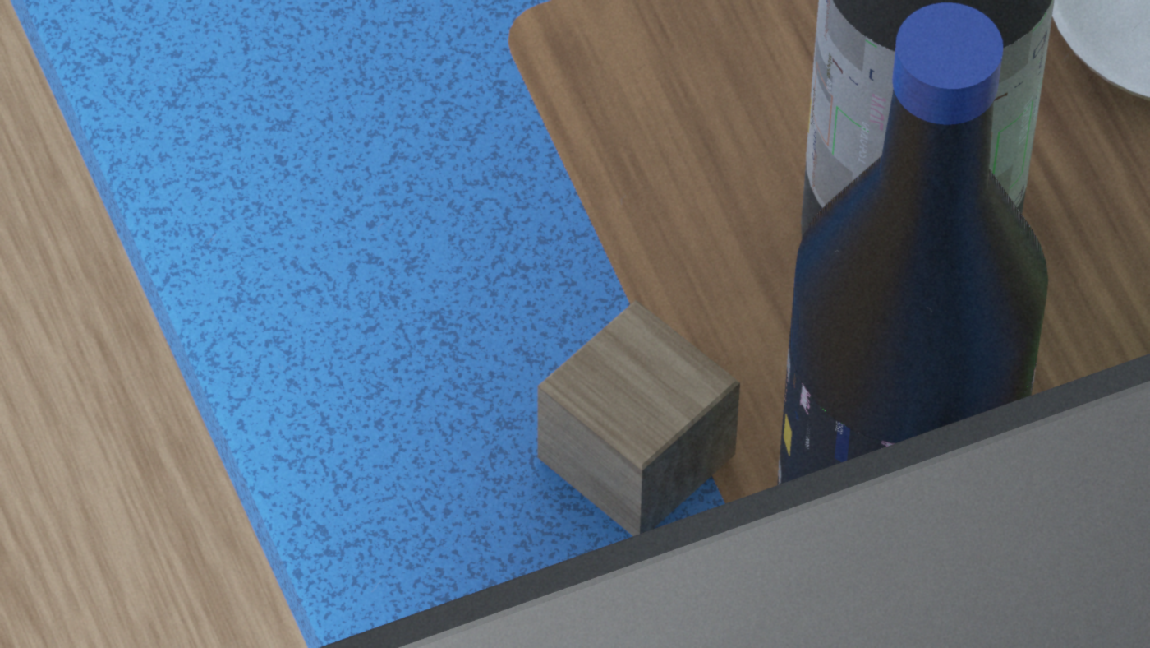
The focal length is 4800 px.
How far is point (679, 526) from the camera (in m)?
1.037
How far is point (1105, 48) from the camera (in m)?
1.711
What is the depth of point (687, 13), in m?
1.726
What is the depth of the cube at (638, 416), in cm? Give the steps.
Actual size ≈ 6.4 cm
Edges: (578, 490), (695, 347)
Apparent size = √((695 - 578)² + (490 - 347)²) = 185 px
Distance from the camera = focal length · actual size / apparent size = 4800 · 6.4 / 185 = 166.1 cm
